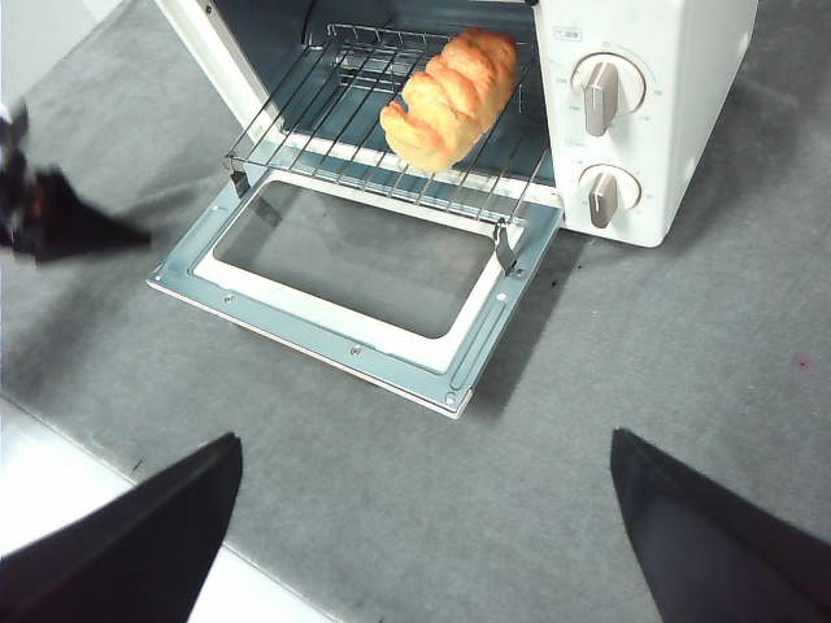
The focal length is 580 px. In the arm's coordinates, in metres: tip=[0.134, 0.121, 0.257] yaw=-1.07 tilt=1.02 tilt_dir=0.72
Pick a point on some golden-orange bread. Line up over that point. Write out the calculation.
Golden-orange bread: pixel (457, 97)
Going straight down, the gripper lands at: (570, 616)
Gap right in the picture ~ -0.018 m
Gap up in the picture ~ 0.274 m
Picture right, in the arm's axes = (cos(yaw), sin(yaw)) = (cos(-1.07), sin(-1.07)) = (0.480, -0.877)
Picture up, in the arm's axes = (-sin(yaw), cos(yaw)) = (0.877, 0.480)
Move = gap right * picture right + gap up * picture up = -0.018 * (0.480, -0.877) + 0.274 * (0.877, 0.480) = (0.232, 0.147) m
New position = tip + move = (0.134, 0.121) + (0.232, 0.147) = (0.366, 0.268) m
Length of the move = sqrt(0.232**2 + 0.147**2) = 0.275 m
Lined up before the move (within 0.02 m)? 0.275 >= 0.02, so no
